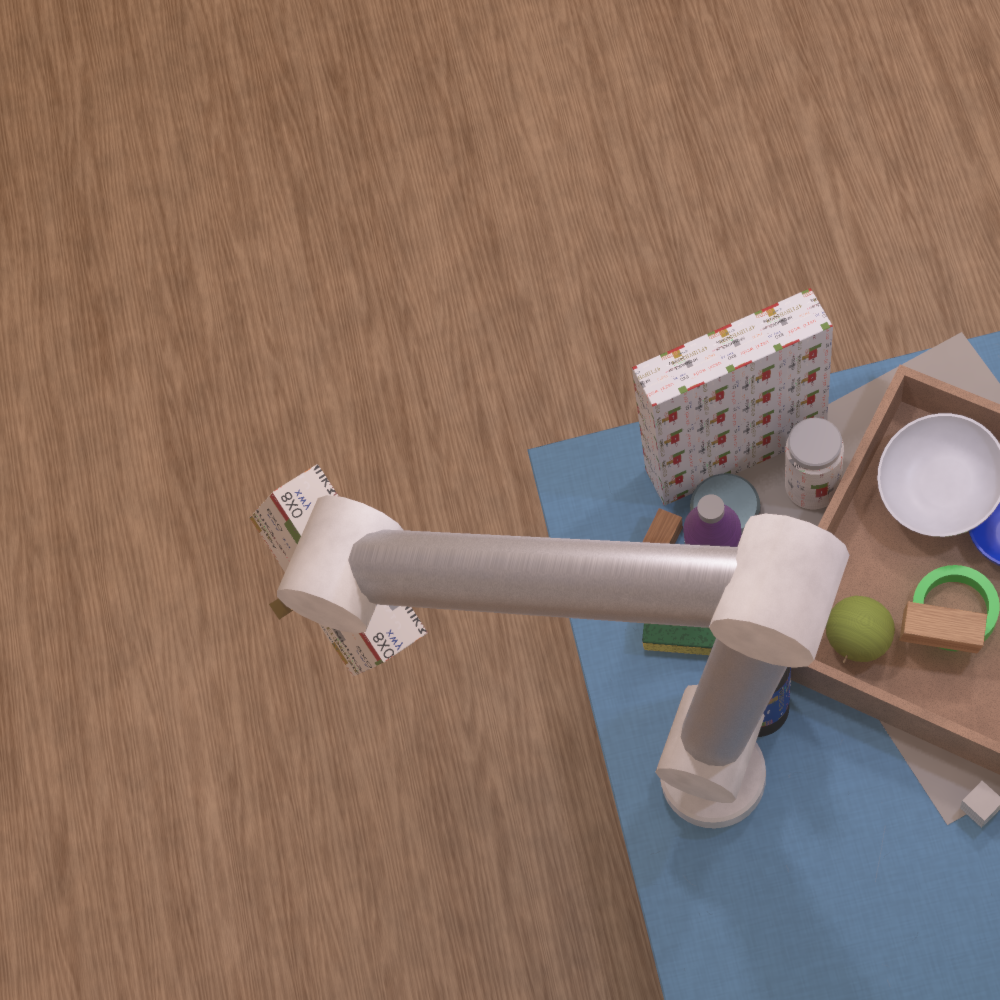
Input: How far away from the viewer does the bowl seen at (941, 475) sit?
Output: 2.46 meters.
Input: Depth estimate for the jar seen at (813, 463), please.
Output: 2.39 meters.
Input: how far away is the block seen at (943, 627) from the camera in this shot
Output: 2.35 meters.
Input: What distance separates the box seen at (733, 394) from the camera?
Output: 2.34 meters.
